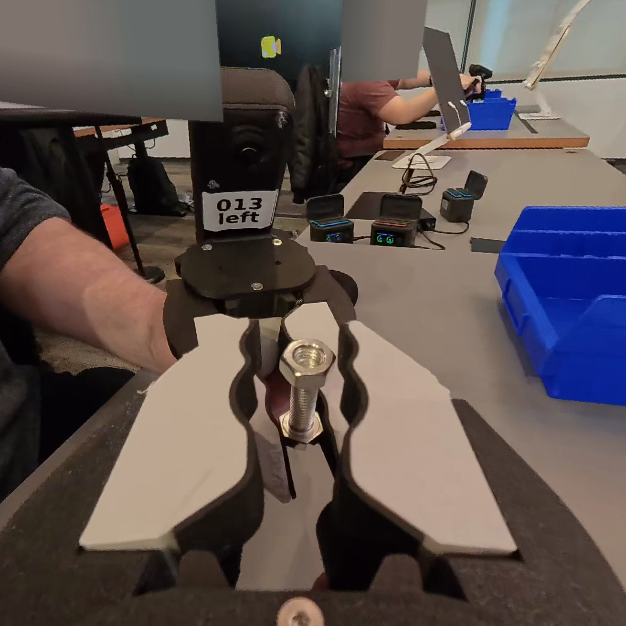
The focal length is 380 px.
the silver nut at (x=307, y=364)/the spot at (x=208, y=414) closer to camera = spot at (x=208, y=414)
how much farther the spot at (x=314, y=206) is than the spot at (x=202, y=336) (inches) = 22.9
further back: the spot at (x=250, y=5) or the spot at (x=364, y=107) = spot at (x=250, y=5)
nearest to cam (the spot at (x=194, y=370)|the spot at (x=106, y=476)) = spot at (x=106, y=476)
the spot at (x=194, y=370) / the silver nut at (x=307, y=364) distance (inches) = 1.7
the spot at (x=208, y=414) / the spot at (x=250, y=5) distance (inches) = 160.3
